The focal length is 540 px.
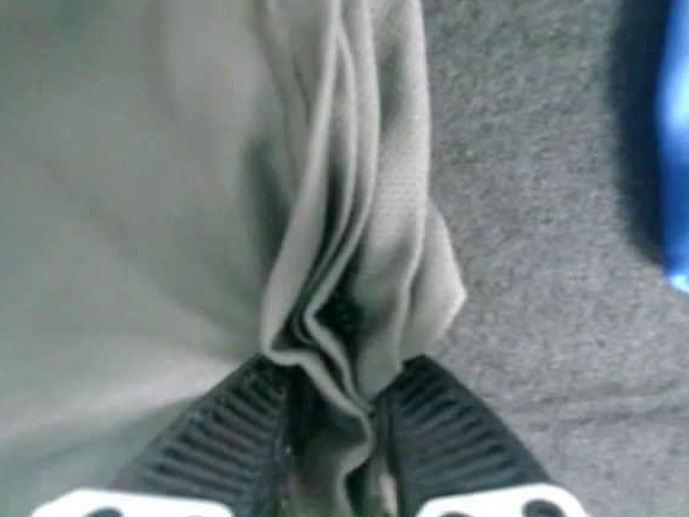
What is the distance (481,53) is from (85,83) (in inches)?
3.02

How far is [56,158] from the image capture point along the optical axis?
4.48 inches

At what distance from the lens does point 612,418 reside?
12.7 centimetres

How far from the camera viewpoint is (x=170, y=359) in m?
0.128

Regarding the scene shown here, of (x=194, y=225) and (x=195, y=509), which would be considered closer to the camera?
(x=195, y=509)

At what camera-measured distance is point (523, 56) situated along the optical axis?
0.100m

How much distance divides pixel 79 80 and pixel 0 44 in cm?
1.5

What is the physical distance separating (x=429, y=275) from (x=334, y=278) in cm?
2.0

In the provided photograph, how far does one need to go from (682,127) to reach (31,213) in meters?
0.132

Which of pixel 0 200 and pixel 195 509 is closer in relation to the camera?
pixel 195 509

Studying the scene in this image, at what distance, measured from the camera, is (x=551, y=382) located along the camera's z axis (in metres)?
0.126

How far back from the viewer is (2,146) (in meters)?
0.113

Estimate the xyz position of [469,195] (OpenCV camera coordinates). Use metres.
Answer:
(0.026, -0.013, 0.111)

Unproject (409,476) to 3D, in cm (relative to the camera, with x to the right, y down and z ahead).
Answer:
(1.0, 3.5, 8.7)

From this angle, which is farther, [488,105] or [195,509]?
[488,105]

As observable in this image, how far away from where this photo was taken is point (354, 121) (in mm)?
108

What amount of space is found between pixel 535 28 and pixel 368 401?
79 mm

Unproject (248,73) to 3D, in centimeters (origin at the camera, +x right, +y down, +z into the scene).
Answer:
(-1.9, -3.7, 10.9)

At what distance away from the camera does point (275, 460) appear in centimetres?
9.4

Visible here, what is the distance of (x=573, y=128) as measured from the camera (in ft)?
0.342

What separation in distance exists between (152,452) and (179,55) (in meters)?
0.074
